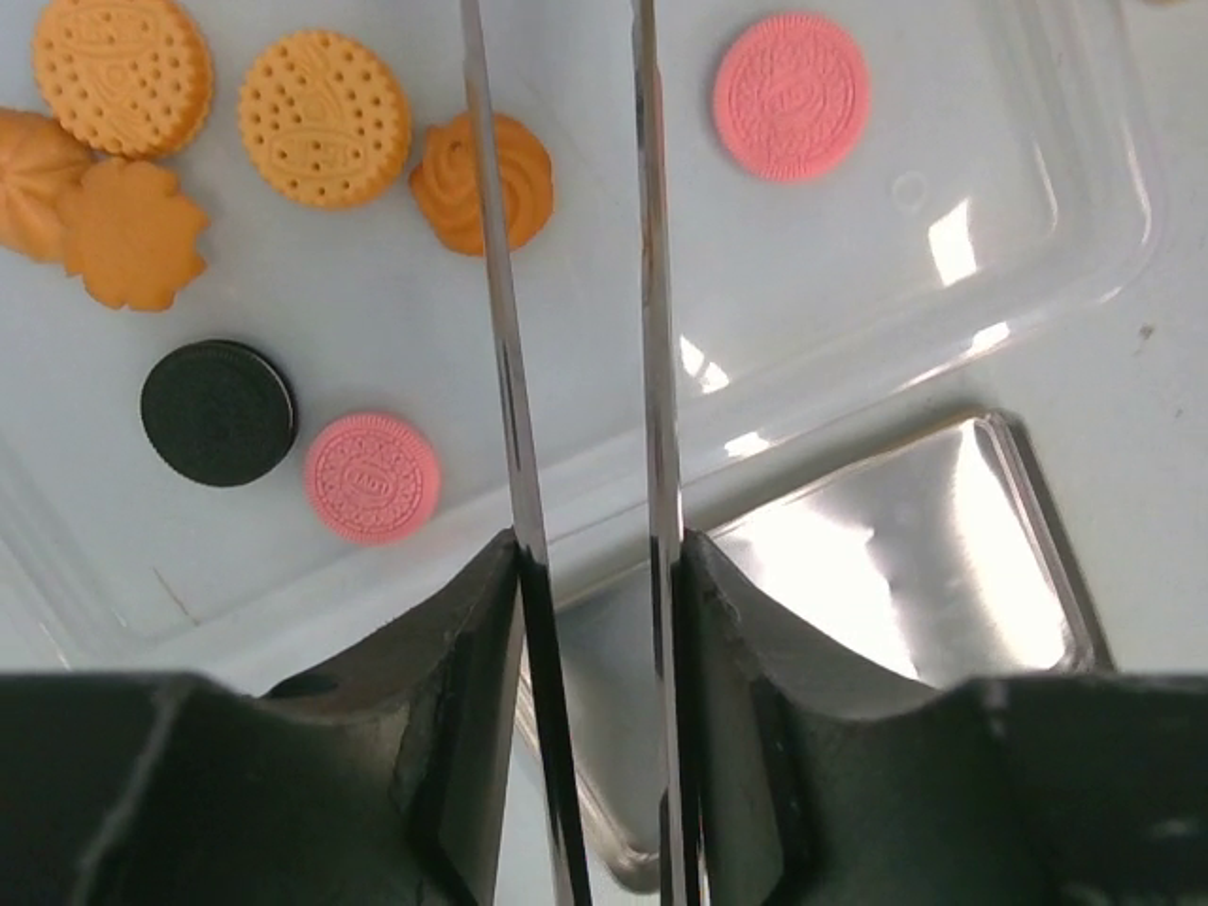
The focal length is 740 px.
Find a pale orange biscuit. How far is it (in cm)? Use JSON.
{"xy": [325, 112], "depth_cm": 20.7}
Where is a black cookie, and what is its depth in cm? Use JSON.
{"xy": [219, 419], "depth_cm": 22.8}
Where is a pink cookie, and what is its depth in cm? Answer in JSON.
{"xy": [789, 93], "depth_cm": 21.1}
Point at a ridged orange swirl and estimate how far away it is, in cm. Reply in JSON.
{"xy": [442, 180], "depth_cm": 21.0}
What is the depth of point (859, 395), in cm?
23.9
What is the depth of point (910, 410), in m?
0.240
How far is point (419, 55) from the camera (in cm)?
21.5
